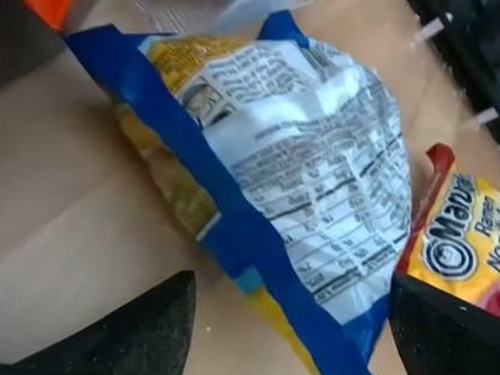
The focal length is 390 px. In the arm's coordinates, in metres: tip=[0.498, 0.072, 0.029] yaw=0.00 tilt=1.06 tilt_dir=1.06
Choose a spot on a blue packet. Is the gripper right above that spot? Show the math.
Blue packet: at (273, 189)
Spot straight below the gripper: (289, 285)
Error right in the picture ≈ -0.020 m
Error up in the picture ≈ 0.016 m
Picture right, in the arm's axes = (cos(yaw), sin(yaw)) = (cos(0.00), sin(0.00)) = (1.000, 0.000)
Picture up, in the arm's axes = (-sin(yaw), cos(yaw)) = (0.000, 1.000)
Move = error right · picture right + error up · picture up = -0.020 · (1.000, 0.000) + 0.016 · (0.000, 1.000) = (-0.020, 0.016) m
Target = tip + move = (0.498, 0.072) + (-0.020, 0.016) = (0.478, 0.088) m
Length of the move = √((-0.020)² + 0.016²) = 0.026 m
Lined up (within 0.02 m)? 0.026 ≥ 0.02, so no
